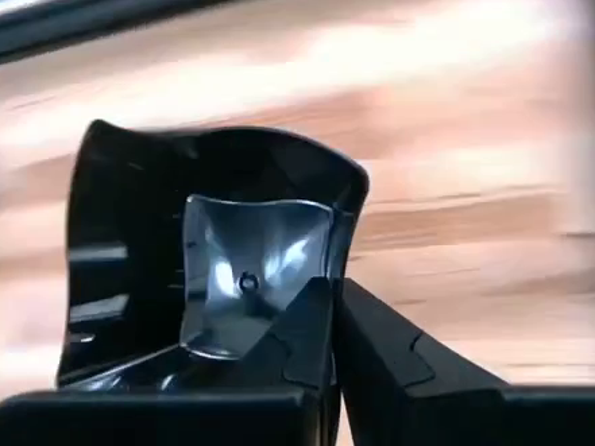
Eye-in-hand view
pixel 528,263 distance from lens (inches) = 7
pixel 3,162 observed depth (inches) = 11
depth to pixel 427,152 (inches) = 8
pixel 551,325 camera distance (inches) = 7
